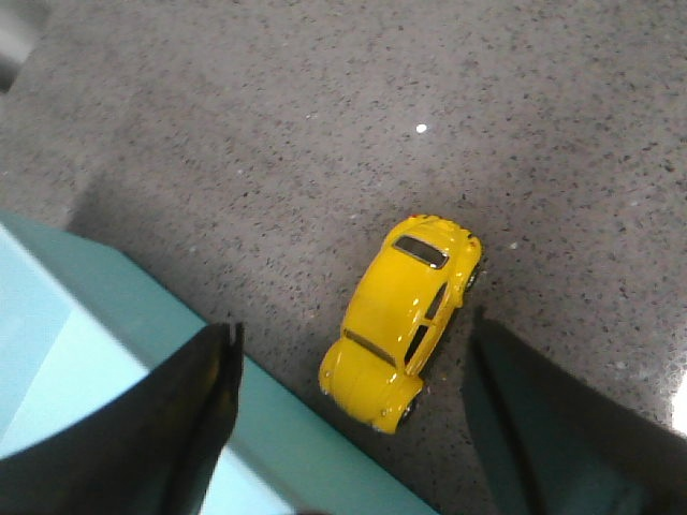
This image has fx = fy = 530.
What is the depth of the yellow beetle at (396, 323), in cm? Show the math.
Actual size ≈ 10.4 cm
Edges: (352, 416), (446, 220)
Size in pixels = √((446 − 352)² + (416 − 220)²) = 217 px
Distance = focal length × actual size ÷ size in pixels = 530 × 10.4 ÷ 217 = 25.4 cm
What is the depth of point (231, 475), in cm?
29.4
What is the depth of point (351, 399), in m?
0.25
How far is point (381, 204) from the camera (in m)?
0.29
